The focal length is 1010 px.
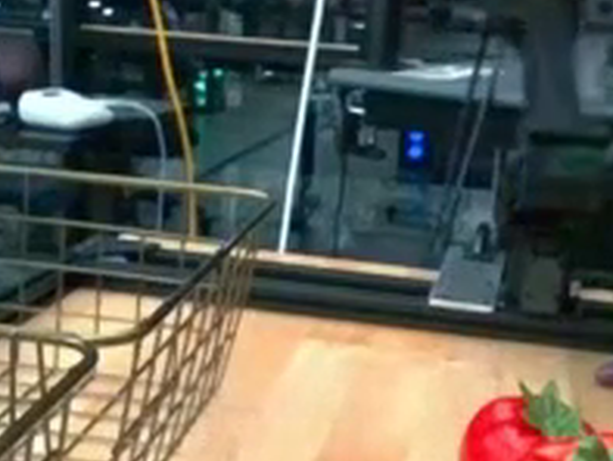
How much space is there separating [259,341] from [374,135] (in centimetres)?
61.7

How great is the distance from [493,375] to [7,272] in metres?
0.37

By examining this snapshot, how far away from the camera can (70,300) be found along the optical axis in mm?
746

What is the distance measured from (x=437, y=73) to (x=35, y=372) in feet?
2.94

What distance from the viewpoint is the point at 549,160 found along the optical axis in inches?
27.75

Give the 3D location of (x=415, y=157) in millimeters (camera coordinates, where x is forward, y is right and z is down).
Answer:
(1285, 139, -90)

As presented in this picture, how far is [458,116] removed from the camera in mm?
1259

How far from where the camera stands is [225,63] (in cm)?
309.0

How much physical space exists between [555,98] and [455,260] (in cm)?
25.5

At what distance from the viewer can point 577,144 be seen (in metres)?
0.70

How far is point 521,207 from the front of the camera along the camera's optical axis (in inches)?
28.66

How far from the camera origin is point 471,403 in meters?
0.63

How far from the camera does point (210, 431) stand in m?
0.56

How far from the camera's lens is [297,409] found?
0.60m

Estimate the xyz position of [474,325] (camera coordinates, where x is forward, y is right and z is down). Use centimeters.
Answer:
(78.5, 13.3, 7.5)

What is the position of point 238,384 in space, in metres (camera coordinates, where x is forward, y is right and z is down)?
(0.634, -0.043, 0.098)

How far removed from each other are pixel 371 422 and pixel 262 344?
0.15 meters
